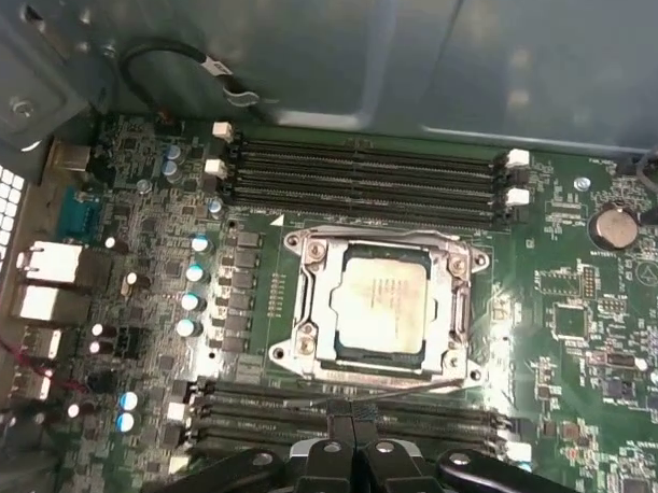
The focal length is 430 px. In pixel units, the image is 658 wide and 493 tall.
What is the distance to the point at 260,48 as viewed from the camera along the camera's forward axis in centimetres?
18.3

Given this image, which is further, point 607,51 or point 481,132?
point 481,132

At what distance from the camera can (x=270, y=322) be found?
210mm

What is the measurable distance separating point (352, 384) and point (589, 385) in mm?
114

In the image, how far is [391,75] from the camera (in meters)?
0.187

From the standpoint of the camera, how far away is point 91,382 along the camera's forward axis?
0.188 m

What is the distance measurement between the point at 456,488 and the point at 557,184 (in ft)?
0.582

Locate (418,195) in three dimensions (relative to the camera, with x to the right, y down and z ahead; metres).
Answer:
(0.046, -0.026, 0.222)

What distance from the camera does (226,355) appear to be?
206 millimetres

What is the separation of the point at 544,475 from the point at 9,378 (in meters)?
0.247

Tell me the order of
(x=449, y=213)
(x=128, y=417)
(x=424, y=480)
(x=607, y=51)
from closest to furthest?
(x=424, y=480) < (x=607, y=51) < (x=128, y=417) < (x=449, y=213)

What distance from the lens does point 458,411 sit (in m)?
0.197

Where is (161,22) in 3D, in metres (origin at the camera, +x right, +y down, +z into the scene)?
(-0.067, -0.090, 0.171)

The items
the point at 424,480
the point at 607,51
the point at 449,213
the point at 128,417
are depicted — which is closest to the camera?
the point at 424,480

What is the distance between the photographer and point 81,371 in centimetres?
20.4

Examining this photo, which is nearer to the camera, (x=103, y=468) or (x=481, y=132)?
(x=103, y=468)

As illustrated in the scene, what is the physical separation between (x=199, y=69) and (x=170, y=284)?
0.105 metres

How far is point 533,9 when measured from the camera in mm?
144

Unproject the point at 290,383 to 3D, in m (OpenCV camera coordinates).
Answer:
(-0.019, 0.066, 0.203)

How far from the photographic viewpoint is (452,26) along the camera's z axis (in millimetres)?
155

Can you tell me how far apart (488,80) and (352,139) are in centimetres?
7.5

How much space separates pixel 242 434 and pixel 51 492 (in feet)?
0.301

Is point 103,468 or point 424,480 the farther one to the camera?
point 103,468
